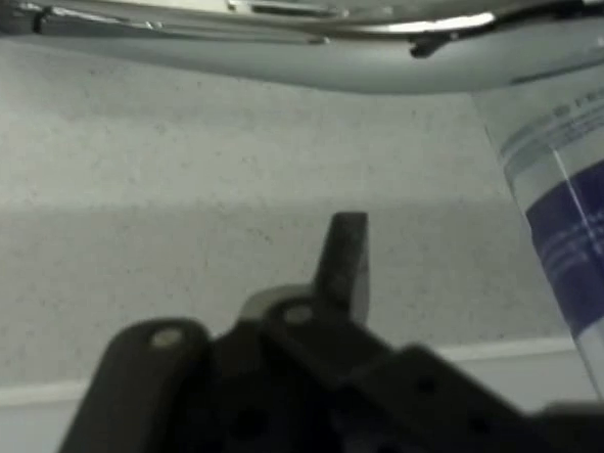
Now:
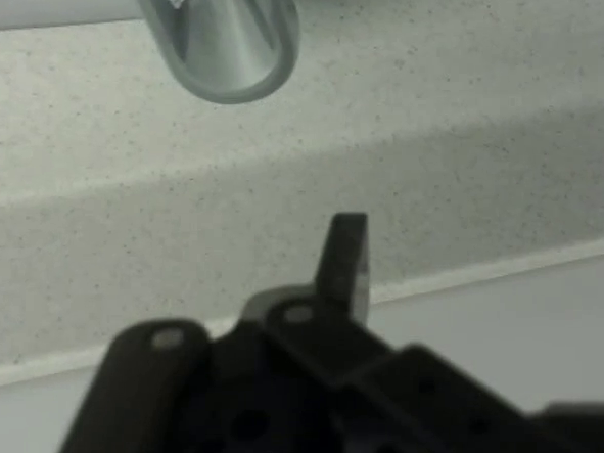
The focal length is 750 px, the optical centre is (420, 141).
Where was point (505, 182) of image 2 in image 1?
[257, 276]
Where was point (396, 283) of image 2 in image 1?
hidden
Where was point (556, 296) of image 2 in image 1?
hidden
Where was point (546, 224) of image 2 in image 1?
hidden
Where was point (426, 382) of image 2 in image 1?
on the gripper
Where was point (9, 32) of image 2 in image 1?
out of view
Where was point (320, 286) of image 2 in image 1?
on the gripper
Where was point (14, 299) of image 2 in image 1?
out of view
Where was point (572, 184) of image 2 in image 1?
hidden
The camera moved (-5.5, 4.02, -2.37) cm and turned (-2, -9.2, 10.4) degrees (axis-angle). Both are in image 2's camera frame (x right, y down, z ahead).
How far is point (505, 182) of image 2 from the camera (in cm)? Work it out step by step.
Match in image 1: (257, 276)
Lens distortion: small
Corrected for the turn = (257, 276) rotated by (2, 9.2, -10.4) degrees = (404, 263)
Shift in x = 404 - 505 = -101 px
Pixels from centre = 404 - 420 = -16 px
Depth = (focal length × move right - pixels from centre × move ahead) / shift = (750 × (-5.5) - (-16) × (-2.37)) / (-101) = (-4125 - 37.92) / (-101) = -4162.92 / (-101) = 41.2 cm
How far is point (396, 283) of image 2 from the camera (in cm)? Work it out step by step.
Match in image 1: hidden, so can't triangulate
Estimated depth ≈ 36.3 cm
